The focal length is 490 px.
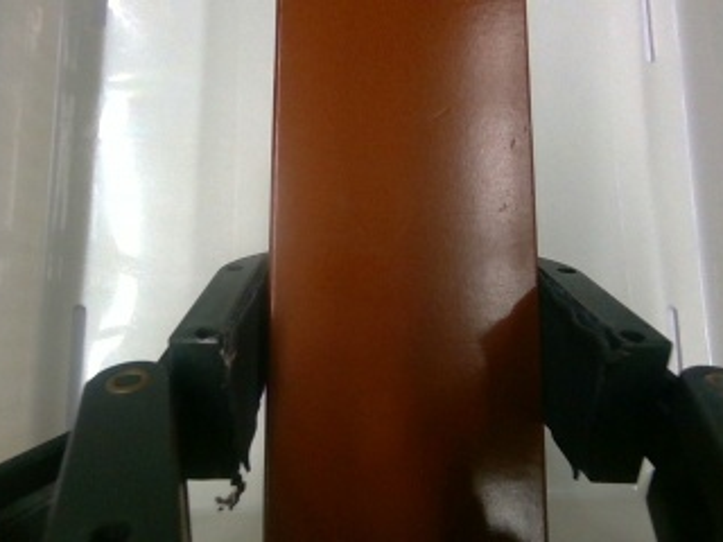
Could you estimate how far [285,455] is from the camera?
73 mm

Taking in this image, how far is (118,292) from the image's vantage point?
0.435 ft

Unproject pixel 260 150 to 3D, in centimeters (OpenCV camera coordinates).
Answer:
(-3.0, -3.5, 14.3)

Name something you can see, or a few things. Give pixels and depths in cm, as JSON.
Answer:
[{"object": "box", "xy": [405, 272], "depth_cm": 7.7}]

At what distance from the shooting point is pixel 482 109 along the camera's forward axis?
81mm

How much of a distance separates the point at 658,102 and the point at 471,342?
132 millimetres

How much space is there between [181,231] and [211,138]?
29mm

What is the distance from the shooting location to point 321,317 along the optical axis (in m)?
0.07

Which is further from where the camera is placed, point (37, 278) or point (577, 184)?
point (577, 184)

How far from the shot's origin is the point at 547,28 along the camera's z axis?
0.524 ft

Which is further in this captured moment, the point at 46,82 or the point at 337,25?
the point at 46,82

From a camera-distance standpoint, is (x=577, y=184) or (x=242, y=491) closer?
(x=242, y=491)

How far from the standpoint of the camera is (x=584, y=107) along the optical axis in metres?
0.16

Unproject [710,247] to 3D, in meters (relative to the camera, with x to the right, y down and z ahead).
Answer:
(0.105, -0.007, 0.150)

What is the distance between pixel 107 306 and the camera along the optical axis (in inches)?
5.20

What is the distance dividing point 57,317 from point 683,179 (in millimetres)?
189

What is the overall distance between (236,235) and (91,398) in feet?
0.27

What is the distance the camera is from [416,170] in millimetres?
78
